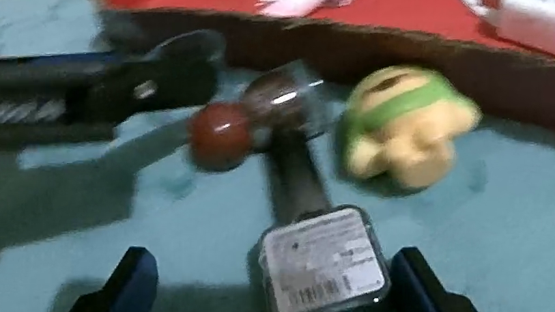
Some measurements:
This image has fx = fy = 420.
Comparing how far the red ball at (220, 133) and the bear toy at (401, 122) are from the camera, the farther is the red ball.
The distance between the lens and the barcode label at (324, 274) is 10.7 cm.
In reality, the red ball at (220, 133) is 2.5 cm wide.
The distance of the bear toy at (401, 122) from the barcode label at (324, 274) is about 5.4 cm.
